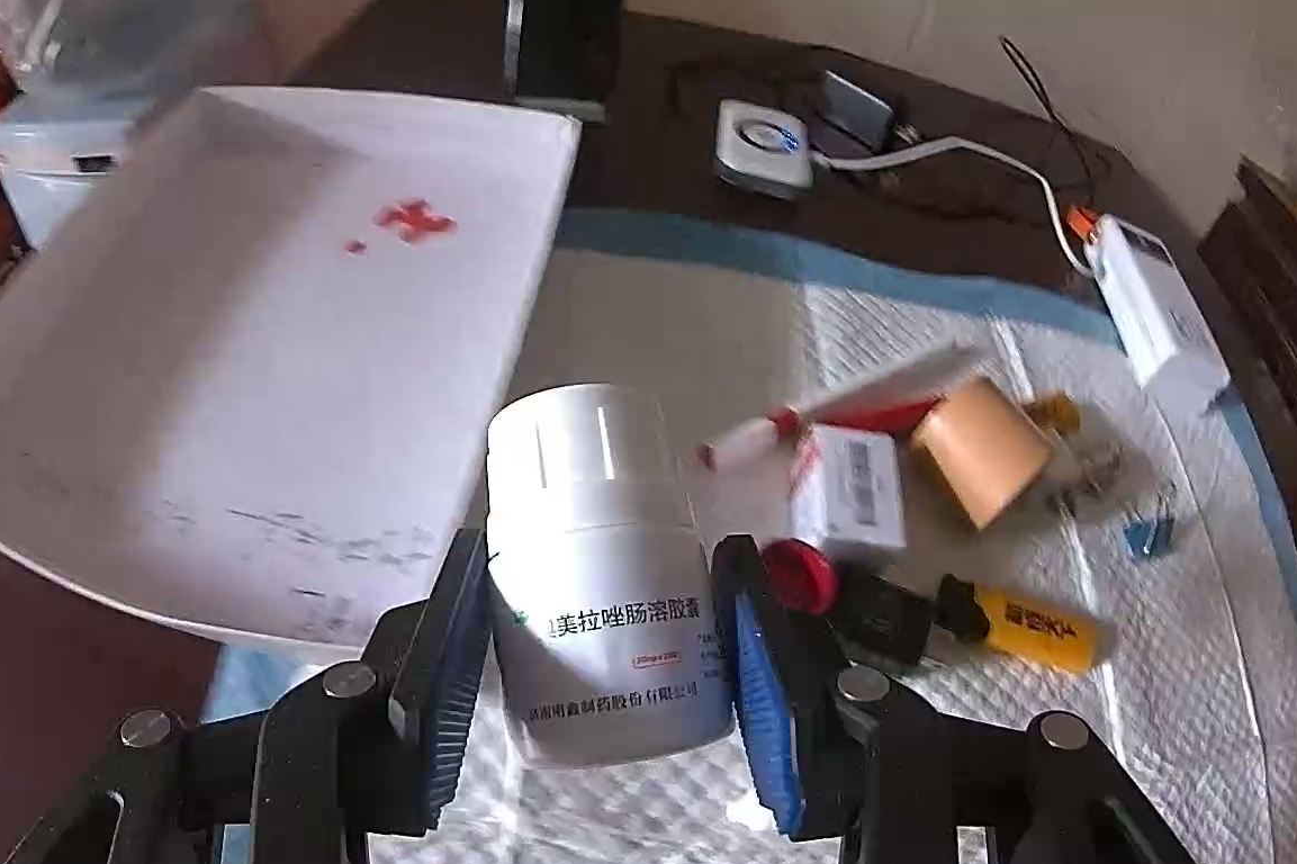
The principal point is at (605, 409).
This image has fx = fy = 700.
What would the coordinates of the white lid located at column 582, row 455 be in the camera's reference frame (x right, y down, z forward), in cm? Answer: (-0.3, 1.0, 10.8)
